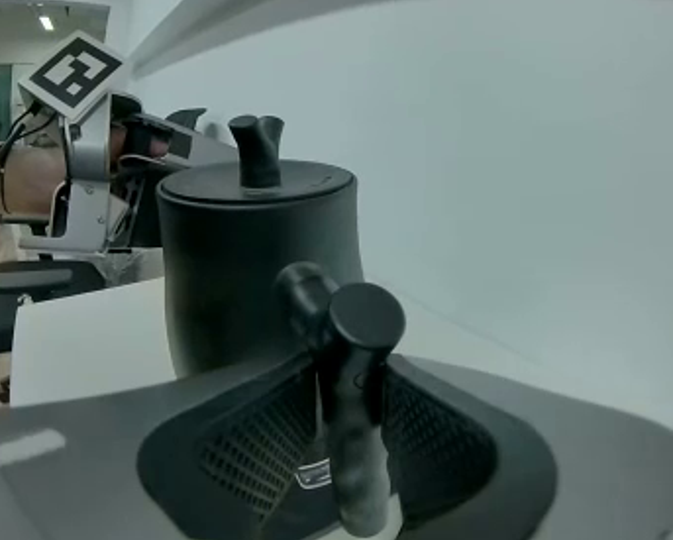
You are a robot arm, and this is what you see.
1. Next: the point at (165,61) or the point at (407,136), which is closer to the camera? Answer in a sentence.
It's the point at (407,136).
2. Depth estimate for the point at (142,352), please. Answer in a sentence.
The depth is 40.1 cm.
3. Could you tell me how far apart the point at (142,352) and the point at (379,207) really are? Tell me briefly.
Close to 48.4 cm.
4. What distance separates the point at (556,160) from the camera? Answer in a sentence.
The point at (556,160) sits about 33.1 cm away.
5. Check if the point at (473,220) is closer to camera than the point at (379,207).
Yes.
